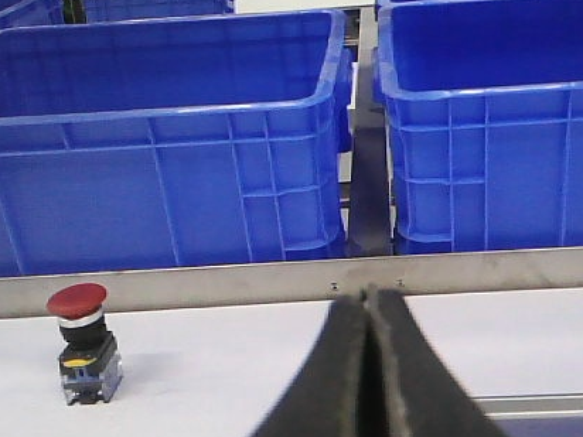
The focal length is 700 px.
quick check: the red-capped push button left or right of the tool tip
left
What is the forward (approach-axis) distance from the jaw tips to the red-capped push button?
approx. 30.8cm
